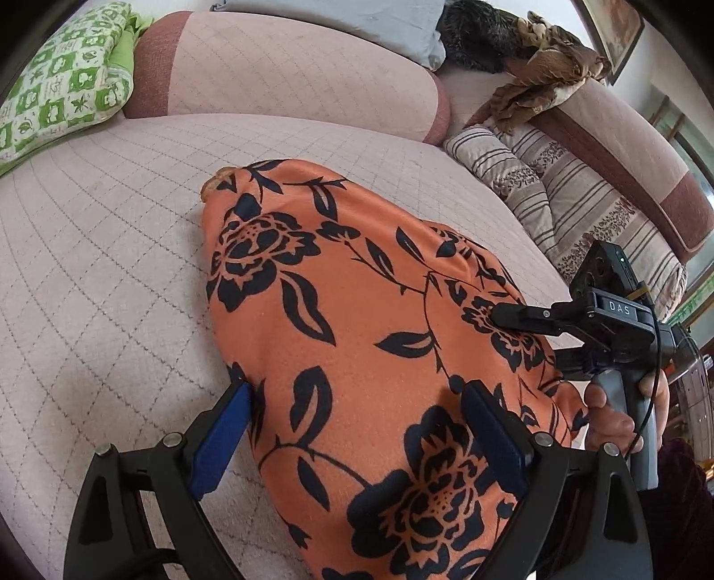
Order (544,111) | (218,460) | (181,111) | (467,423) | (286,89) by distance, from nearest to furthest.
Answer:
(218,460) → (467,423) → (181,111) → (286,89) → (544,111)

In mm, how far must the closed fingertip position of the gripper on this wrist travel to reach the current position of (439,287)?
71

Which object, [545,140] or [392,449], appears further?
[545,140]

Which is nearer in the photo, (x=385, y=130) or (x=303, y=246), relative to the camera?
(x=303, y=246)

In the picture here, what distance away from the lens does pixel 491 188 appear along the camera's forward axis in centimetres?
57.7

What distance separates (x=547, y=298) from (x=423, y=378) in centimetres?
38.1

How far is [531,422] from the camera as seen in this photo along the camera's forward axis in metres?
0.122

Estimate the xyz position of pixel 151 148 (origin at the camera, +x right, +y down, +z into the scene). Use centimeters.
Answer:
(-24.2, -18.4, 21.3)

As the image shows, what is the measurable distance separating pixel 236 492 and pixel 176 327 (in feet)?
0.313

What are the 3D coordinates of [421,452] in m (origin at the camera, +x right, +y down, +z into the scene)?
(0.025, 0.057, 0.091)

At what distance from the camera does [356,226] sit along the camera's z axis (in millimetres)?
159

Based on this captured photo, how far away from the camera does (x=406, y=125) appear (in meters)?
0.558

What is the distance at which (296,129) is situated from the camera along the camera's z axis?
35.6 centimetres

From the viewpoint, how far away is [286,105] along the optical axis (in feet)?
1.330

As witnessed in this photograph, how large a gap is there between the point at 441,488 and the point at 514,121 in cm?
85.4

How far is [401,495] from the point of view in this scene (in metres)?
0.082

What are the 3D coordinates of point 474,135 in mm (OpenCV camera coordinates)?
(320, -458, 582)

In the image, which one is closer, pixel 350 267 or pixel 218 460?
pixel 218 460

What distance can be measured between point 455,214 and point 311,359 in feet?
1.110

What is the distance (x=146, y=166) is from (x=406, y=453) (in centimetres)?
32.8

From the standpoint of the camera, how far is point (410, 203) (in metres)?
0.318

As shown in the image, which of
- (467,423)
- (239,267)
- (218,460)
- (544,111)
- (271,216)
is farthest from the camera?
(544,111)

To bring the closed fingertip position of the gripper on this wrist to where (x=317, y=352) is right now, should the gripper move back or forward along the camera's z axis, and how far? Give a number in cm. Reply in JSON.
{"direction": "back", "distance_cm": 3.1}

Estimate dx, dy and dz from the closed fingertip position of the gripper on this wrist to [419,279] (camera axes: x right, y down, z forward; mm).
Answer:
(36, -49, 20)

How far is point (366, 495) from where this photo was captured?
0.254ft

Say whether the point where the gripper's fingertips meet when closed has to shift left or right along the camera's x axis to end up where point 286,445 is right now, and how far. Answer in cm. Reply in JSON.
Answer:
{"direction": "left", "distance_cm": 2.5}
